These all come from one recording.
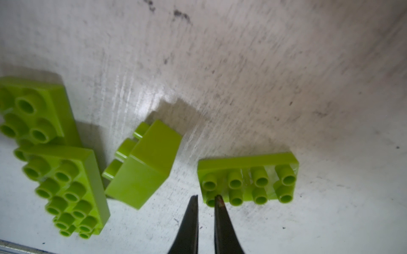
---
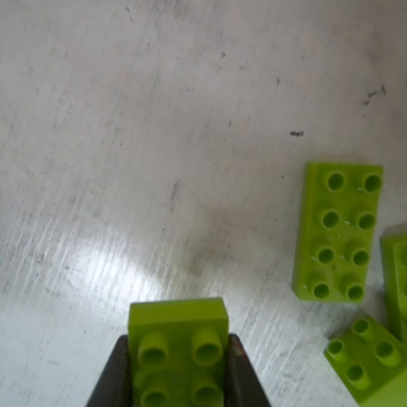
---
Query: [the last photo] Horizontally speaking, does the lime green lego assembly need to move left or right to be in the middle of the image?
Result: left
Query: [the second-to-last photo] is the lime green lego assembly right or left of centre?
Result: left
